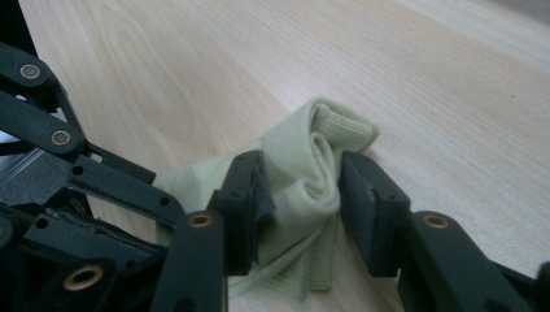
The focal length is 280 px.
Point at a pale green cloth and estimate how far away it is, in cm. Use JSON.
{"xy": [302, 146], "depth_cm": 8.1}
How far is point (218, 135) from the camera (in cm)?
14.4
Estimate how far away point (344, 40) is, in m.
0.15
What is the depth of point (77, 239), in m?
0.08
